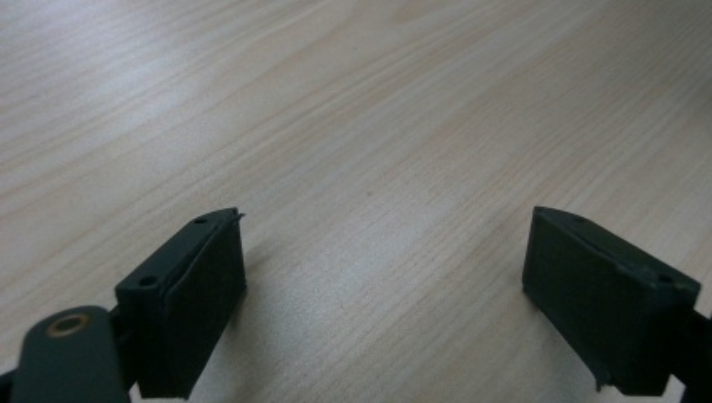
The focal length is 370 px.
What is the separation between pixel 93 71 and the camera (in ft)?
0.470

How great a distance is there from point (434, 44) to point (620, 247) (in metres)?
0.114

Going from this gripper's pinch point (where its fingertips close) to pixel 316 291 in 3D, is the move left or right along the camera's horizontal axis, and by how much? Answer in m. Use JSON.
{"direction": "left", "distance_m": 0.021}

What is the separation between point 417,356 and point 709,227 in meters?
0.101

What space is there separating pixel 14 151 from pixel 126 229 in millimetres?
55

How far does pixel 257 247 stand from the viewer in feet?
0.355

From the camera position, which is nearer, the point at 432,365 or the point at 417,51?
the point at 432,365

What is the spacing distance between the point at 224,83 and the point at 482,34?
0.110 metres

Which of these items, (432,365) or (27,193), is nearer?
(432,365)

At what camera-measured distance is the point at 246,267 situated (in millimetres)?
104

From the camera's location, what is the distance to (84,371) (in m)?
0.044

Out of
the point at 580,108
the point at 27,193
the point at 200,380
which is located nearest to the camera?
the point at 200,380

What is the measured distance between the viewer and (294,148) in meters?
0.126

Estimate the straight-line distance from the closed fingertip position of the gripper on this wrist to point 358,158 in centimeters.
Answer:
2.6

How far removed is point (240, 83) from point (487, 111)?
94mm

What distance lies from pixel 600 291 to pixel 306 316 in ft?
0.224

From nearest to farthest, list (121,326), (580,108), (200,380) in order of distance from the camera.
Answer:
1. (121,326)
2. (200,380)
3. (580,108)

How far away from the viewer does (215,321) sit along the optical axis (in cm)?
7.2

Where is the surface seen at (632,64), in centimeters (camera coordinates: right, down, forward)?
(11.3, -5.6, 14.9)

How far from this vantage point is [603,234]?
75mm

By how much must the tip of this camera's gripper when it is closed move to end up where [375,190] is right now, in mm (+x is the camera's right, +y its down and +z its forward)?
(-3, -11, 4)

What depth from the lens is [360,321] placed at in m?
0.098

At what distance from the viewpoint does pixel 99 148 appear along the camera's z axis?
0.125 meters

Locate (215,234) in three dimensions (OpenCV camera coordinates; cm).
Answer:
(-2.8, 0.6, 7.1)

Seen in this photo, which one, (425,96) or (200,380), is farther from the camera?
(425,96)

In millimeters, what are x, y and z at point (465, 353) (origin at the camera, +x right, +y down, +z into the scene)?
(28, 39, 94)

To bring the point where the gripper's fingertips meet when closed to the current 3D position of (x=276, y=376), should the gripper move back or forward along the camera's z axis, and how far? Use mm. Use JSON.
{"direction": "back", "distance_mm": 22}
